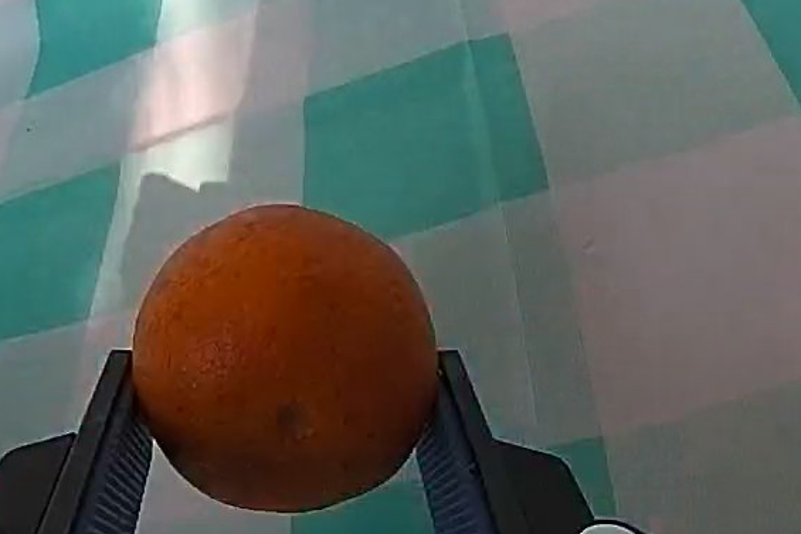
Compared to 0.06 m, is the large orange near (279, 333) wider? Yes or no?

no

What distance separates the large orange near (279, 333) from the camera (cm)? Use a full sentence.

From the viewpoint of this photo, the large orange near (279, 333) is 9.6 cm away.

